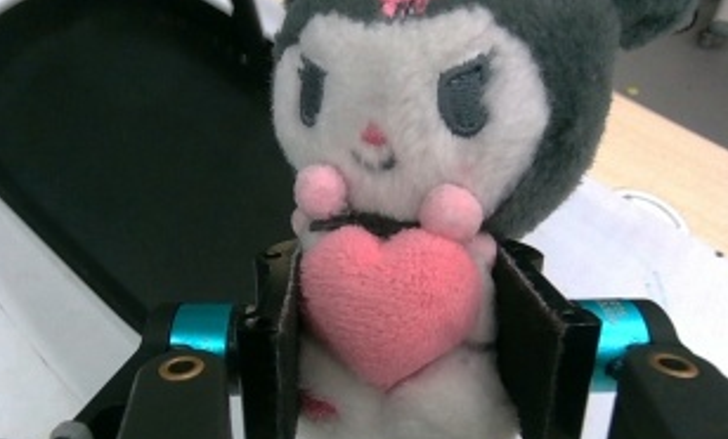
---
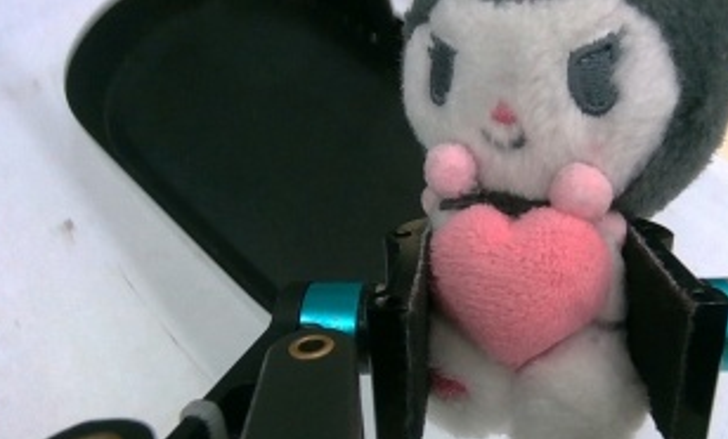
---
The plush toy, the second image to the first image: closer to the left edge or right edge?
left edge
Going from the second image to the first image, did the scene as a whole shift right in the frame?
no
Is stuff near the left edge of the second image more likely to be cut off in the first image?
yes
